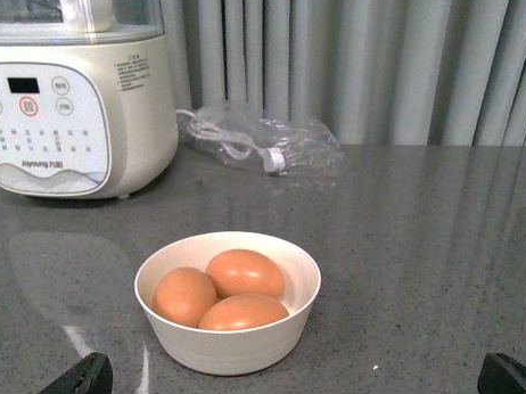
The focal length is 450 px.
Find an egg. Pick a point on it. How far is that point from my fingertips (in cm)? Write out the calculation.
Where the fingertips would meet: at (285, 366), depth ≈ 10.0 cm
Egg: at (247, 310), depth ≈ 26.6 cm
Ahead = object depth − fingertip depth = 26.6 − 10.0 = 16.6 cm
Right of the fingertips ≈ -0.9 cm
Down from the fingertips ≈ 0.5 cm
Distance = √(ahead² + right² + down²) = √(16.6² + (-0.9)² + 0.5²) = 16.6 cm
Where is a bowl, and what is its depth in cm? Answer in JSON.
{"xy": [212, 352], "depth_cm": 25.9}
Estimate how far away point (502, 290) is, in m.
0.36
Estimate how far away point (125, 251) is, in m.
0.42
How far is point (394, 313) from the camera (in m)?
0.34
